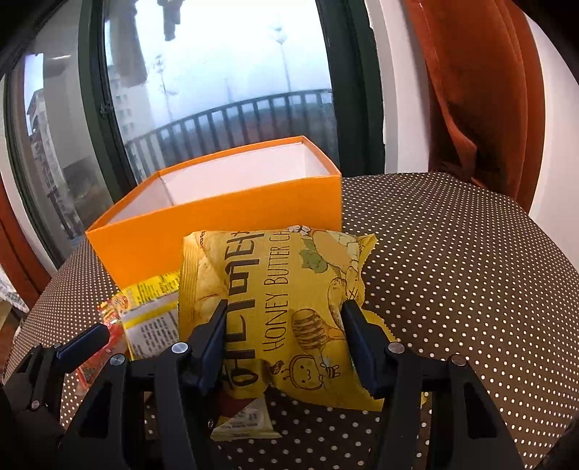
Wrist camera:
the depth at the puffy yellow honey-butter chip bag located at <274, 303>? (in centimetres) Digits only.
=> 9.6
the depth at the open orange cardboard box located at <216, 220>? (in centimetres) Digits only.
=> 19.4
the depth at pixel <266, 407>? (in centimetres) Digits only.
=> 14.0
